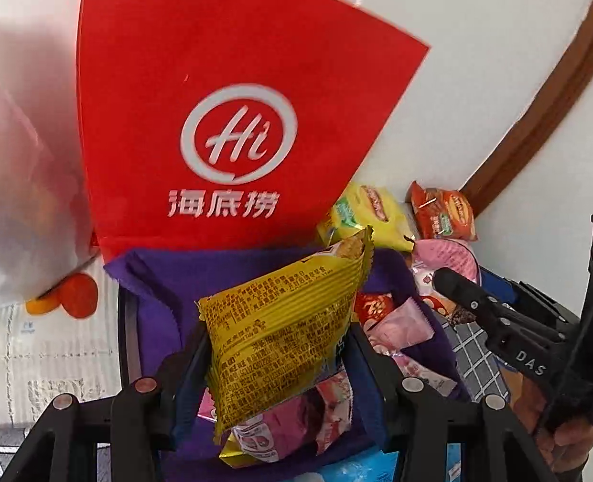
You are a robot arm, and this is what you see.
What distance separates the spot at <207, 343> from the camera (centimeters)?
9.5 centimeters
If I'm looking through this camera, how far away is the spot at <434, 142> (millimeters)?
445 millimeters
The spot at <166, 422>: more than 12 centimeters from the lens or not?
no
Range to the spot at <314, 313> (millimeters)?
95 millimeters
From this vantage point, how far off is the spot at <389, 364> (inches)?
3.3 inches
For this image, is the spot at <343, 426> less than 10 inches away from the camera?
yes
